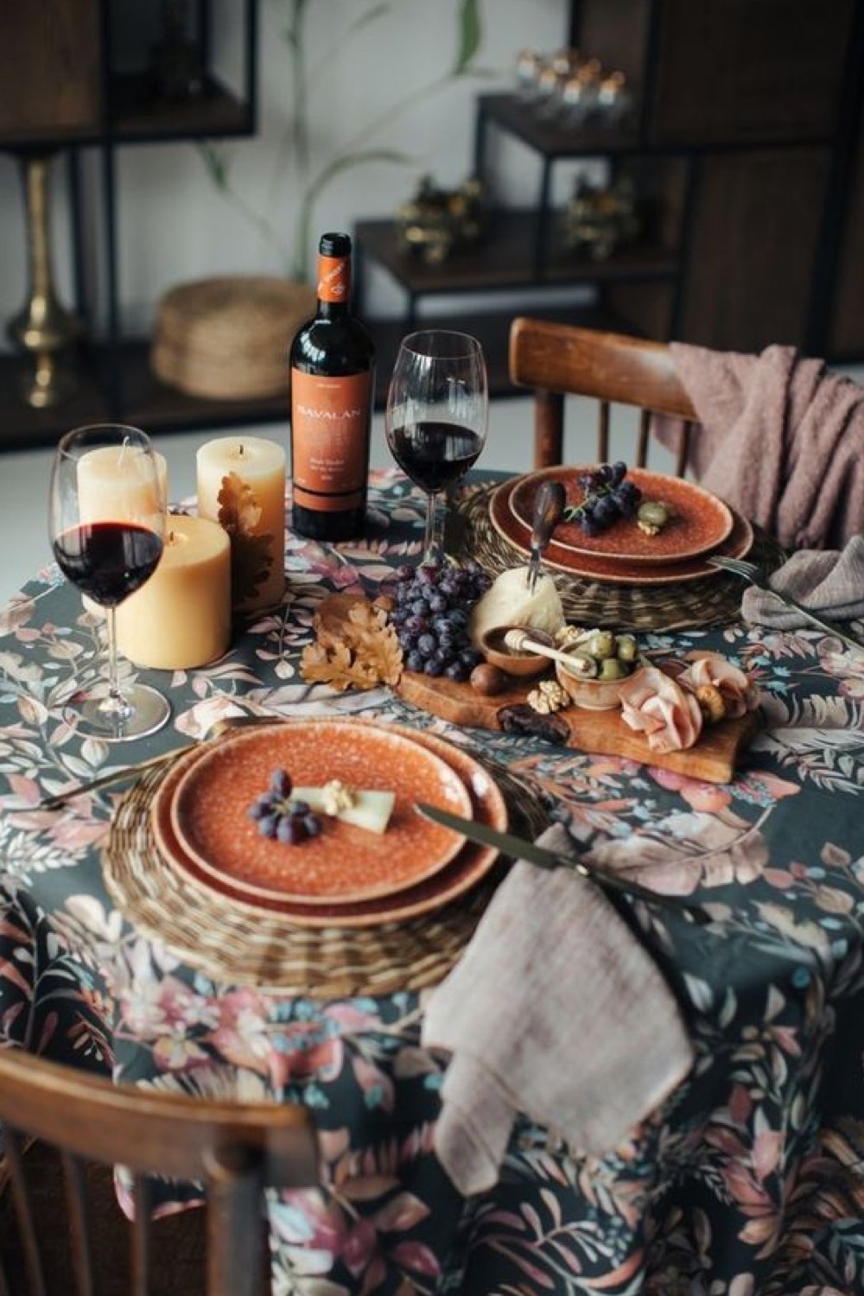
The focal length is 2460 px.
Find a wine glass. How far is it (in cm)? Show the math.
Location: (111, 554)
Edge pixels: (100, 424), (121, 740)
Size in the image = sqrt((121 - 100)^2 + (740 - 424)^2) = 317 px
Real size: about 25.7 cm
Distance from the camera = focal length * real size / size in the image = 2460 * 25.7 / 317 = 199.4 cm
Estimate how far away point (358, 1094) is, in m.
1.76
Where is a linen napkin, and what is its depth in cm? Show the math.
Location: (549, 1024)
Edge pixels: (485, 1190), (565, 829)
Size in the image = sqrt((565 - 485)^2 + (1190 - 829)^2) = 370 px
Real size: about 26.6 cm
Distance from the camera = focal length * real size / size in the image = 2460 * 26.6 / 370 = 176.9 cm
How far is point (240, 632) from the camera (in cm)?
222.8
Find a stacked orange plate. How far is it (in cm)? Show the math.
Location: (341, 849)
Edge pixels: (152, 816), (504, 826)
Size in the image = sqrt((504 - 152)^2 + (826 - 816)^2) = 352 px
Real size: about 27.1 cm
Distance from the camera = focal length * real size / size in the image = 2460 * 27.1 / 352 = 189.4 cm
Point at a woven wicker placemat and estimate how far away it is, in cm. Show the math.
Location: (270, 933)
Edge pixels: (106, 879), (448, 968)
Size in the image = sqrt((448 - 106)^2 + (968 - 879)^2) = 353 px
Real size: about 26.0 cm
Distance from the camera = focal length * real size / size in the image = 2460 * 26.0 / 353 = 181.2 cm
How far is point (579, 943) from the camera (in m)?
1.81
